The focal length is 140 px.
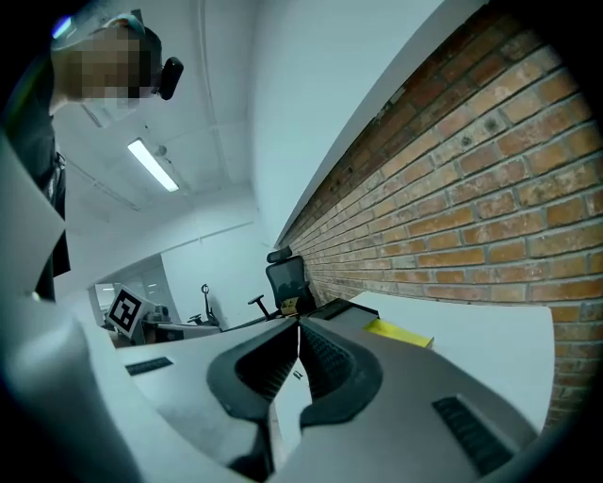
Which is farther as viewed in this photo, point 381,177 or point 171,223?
point 171,223

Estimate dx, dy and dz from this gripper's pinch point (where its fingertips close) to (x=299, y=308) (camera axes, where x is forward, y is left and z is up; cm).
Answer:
(134.5, 2.8, -62.0)

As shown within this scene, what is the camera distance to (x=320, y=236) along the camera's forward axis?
44.01 inches

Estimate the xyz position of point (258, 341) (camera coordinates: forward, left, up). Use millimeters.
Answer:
(69, 25, -54)

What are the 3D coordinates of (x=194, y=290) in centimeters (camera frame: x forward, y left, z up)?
(236.3, 214.4, -89.1)

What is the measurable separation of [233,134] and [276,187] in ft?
4.683

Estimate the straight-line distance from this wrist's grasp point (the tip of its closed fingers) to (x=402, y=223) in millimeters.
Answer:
533

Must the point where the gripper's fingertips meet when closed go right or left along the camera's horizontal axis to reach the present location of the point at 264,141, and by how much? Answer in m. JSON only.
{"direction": "left", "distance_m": 0.370}

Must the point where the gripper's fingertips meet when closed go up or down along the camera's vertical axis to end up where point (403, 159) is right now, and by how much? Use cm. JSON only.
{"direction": "up", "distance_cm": 33.6}

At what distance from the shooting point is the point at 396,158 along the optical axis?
0.395 meters

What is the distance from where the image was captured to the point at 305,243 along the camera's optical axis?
4.897 feet

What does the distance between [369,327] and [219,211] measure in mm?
3274

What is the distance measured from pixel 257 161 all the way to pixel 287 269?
149.1 cm

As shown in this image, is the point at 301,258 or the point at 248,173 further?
the point at 248,173

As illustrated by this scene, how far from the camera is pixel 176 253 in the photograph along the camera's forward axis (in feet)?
7.807

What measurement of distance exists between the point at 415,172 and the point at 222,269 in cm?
305.8

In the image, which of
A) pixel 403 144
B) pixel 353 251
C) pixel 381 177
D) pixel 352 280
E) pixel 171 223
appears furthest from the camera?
pixel 171 223

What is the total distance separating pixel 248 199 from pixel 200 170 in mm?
1154

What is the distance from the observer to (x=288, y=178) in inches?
37.75

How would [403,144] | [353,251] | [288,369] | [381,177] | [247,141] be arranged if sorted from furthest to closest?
1. [247,141]
2. [353,251]
3. [381,177]
4. [403,144]
5. [288,369]

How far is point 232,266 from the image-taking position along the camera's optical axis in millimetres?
2660

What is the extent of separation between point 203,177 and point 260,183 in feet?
4.565

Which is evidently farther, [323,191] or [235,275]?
[235,275]

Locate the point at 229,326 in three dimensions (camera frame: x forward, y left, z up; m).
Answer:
(2.426, 1.455, -1.626)

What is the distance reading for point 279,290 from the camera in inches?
65.08

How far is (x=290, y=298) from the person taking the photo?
1584mm

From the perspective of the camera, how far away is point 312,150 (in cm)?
59.1
